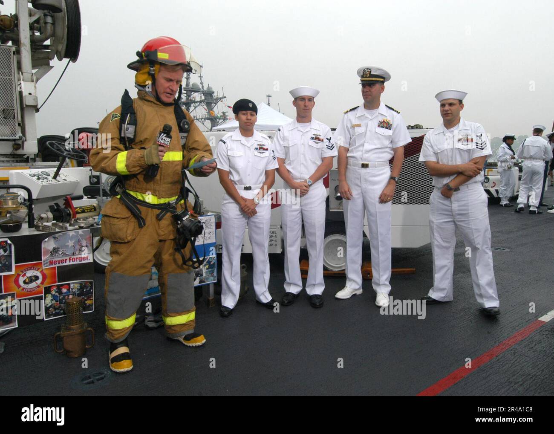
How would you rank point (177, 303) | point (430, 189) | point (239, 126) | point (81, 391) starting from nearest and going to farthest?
point (81, 391) < point (177, 303) < point (239, 126) < point (430, 189)

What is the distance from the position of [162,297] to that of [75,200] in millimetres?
2248

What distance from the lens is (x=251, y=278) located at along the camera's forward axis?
506cm

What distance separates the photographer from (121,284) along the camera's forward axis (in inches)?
113

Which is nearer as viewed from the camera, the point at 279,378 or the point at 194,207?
the point at 279,378

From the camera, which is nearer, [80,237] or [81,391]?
[81,391]

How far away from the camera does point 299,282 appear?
423 cm

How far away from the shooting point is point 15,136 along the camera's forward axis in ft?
16.9

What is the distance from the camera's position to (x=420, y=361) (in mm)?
2959

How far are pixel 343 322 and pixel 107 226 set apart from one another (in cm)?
214

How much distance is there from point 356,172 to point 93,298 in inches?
106

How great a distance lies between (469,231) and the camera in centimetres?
378

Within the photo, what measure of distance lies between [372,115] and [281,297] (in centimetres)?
209

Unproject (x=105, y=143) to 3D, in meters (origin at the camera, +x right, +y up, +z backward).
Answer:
(-1.17, 0.50, -2.78)

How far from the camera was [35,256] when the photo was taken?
3201mm

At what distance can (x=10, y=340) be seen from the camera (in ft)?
10.9

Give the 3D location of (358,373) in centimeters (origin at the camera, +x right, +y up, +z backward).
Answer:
(55, -107, -280)

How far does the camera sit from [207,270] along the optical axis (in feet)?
13.3

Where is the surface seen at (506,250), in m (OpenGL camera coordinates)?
(3.58, -0.52, -6.39)

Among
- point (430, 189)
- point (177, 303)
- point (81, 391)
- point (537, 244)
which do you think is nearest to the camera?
point (81, 391)

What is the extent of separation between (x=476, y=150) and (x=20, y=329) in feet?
14.2

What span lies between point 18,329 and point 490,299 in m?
4.19
